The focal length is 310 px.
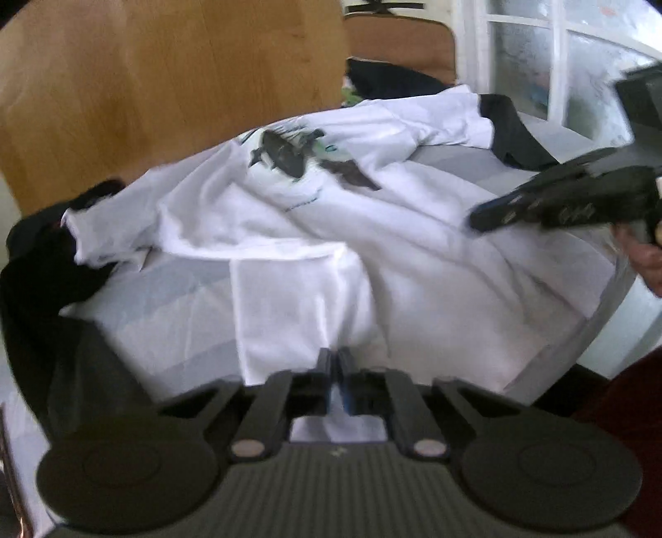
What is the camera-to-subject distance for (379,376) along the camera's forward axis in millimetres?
102

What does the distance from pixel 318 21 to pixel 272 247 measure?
1.476 feet

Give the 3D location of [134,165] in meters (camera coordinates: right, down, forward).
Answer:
(-0.321, -0.188, 0.390)

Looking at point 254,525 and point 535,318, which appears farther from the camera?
point 535,318

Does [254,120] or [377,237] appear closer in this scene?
[377,237]

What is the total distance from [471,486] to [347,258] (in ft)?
0.494

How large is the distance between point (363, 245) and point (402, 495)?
0.570 feet

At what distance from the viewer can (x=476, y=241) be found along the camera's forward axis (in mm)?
195

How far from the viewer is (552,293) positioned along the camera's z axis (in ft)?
0.509

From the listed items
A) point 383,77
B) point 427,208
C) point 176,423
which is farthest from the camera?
point 383,77

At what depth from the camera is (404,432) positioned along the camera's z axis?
65mm

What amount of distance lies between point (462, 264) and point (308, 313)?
99 millimetres

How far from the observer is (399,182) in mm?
256

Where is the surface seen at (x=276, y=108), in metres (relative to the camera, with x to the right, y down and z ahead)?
(-0.099, -0.290, 0.448)

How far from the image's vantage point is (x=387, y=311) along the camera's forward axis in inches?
6.55

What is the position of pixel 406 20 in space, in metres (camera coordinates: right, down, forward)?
(0.131, -0.493, 0.416)

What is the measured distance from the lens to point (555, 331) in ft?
0.454

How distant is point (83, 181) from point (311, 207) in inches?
16.22

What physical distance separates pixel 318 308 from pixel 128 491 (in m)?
0.137

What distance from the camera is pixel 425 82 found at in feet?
1.209

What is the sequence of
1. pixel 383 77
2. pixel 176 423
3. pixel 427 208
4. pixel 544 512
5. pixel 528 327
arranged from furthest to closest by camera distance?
pixel 383 77 → pixel 427 208 → pixel 528 327 → pixel 176 423 → pixel 544 512

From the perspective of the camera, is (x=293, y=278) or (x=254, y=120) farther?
(x=254, y=120)

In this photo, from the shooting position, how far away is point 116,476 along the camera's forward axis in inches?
1.61
